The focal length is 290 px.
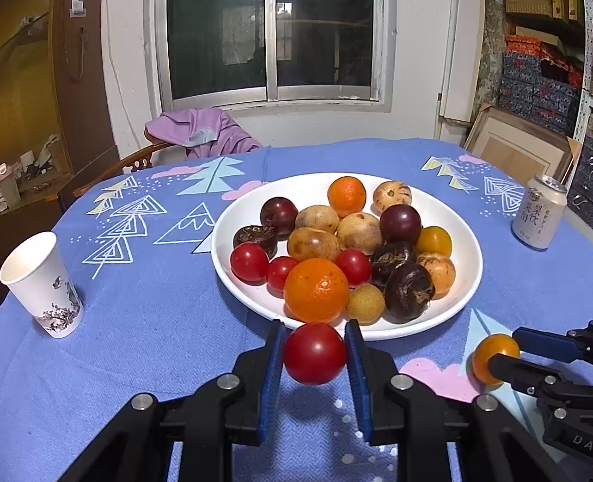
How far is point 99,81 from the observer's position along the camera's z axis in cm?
92.0

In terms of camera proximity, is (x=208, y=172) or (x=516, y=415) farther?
(x=208, y=172)

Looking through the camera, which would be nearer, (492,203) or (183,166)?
(492,203)

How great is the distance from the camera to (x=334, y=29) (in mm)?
1142

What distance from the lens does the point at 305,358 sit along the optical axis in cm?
10.3

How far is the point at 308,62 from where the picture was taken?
1236 millimetres

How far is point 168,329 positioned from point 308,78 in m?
1.413

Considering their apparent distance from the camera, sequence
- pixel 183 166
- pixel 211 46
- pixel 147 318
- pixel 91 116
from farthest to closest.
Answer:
pixel 211 46, pixel 91 116, pixel 183 166, pixel 147 318

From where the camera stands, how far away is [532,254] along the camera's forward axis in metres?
0.276

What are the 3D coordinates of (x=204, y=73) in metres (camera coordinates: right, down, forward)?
(-0.479, -0.854, 1.216)

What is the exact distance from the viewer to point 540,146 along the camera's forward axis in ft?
2.786

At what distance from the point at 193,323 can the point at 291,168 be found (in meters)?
0.318

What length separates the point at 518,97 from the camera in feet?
3.337

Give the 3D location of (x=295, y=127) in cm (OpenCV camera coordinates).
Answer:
(-1.2, -55.4, 131.2)

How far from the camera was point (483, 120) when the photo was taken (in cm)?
119.8

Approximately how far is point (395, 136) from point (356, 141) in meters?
0.959

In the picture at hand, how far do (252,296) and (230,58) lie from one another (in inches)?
55.02

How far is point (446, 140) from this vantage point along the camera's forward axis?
4.575 feet

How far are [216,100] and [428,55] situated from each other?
43.75 inches

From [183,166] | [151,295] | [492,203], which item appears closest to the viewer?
[151,295]

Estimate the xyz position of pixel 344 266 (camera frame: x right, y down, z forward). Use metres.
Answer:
(0.038, 0.020, 0.222)

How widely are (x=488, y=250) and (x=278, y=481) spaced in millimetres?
322
